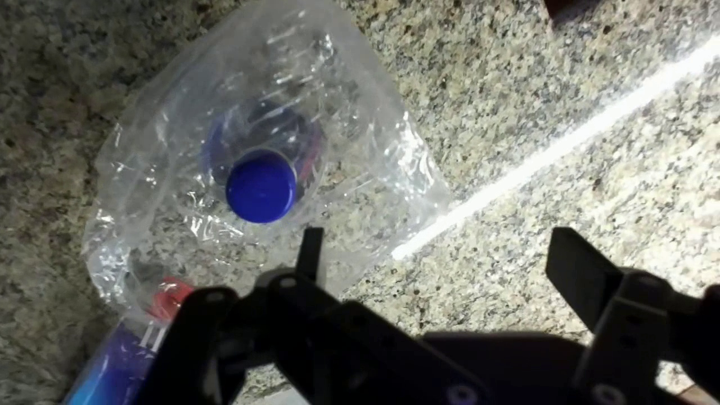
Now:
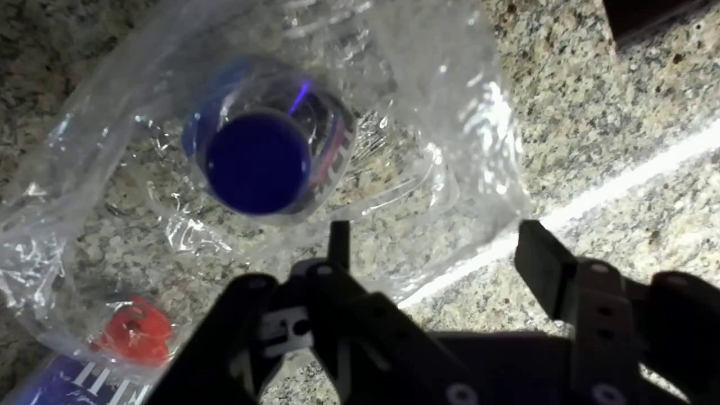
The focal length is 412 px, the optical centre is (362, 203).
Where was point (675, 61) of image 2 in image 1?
[604, 31]
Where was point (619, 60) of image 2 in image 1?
[555, 37]
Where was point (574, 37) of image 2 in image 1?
[514, 22]
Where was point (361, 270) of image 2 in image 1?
[350, 237]
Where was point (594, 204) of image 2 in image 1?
[543, 163]
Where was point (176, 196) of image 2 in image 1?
[192, 194]
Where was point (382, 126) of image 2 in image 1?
[355, 117]
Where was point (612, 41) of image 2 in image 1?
[548, 21]
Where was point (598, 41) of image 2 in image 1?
[535, 22]
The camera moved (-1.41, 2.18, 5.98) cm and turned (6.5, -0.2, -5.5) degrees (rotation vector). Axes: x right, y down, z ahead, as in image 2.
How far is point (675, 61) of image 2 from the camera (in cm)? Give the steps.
Same point in image 1: (604, 31)
Lens distortion: small
Without the rotation = (604, 31) rotated by (-6.5, 0.2, 5.5) degrees = (610, 106)
Shift in x = 610 - 675 = -65 px
Pixels from centre = 610 - 362 = 248 px
Depth = (focal length * move right - pixels from centre * move ahead) / shift = (412 * (-1.41) - 248 * 5.98) / (-65) = (-580.92 - 1483.04) / (-65) = -2063.96 / (-65) = 31.8 cm
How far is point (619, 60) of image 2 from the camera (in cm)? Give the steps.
Same point in image 1: (555, 37)
Lens distortion: small
Without the rotation = (555, 37) rotated by (-6.5, 0.2, 5.5) degrees = (562, 107)
Shift in x = 562 - 619 = -57 px
Pixels from centre = 562 - 362 = 200 px
Depth = (focal length * move right - pixels from centre * move ahead) / shift = (412 * (-1.41) - 200 * 5.98) / (-57) = (-580.92 - 1196) / (-57) = -1776.92 / (-57) = 31.2 cm
